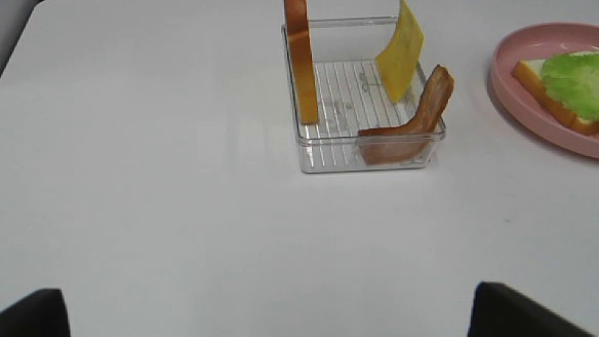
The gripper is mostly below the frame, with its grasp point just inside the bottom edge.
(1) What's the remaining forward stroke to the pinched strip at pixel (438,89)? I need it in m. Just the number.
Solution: 0.358
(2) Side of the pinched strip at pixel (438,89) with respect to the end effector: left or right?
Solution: right
